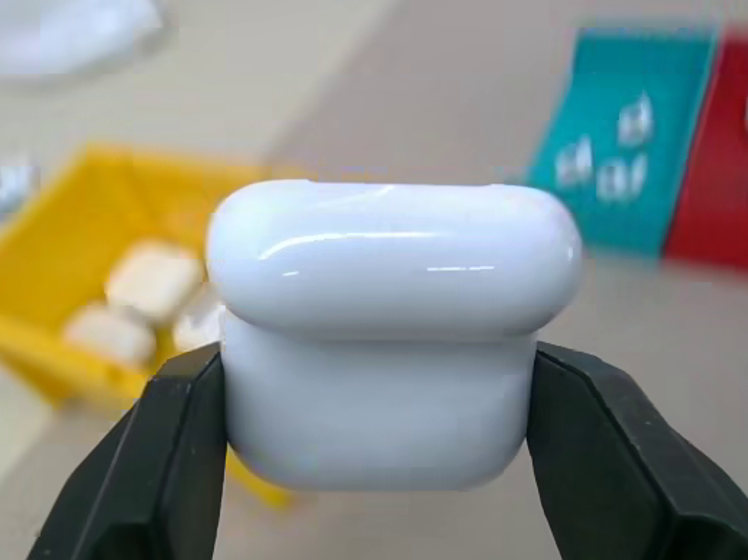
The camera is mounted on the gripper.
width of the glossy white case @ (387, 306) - 47 millimetres
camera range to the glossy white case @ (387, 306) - 75 millimetres
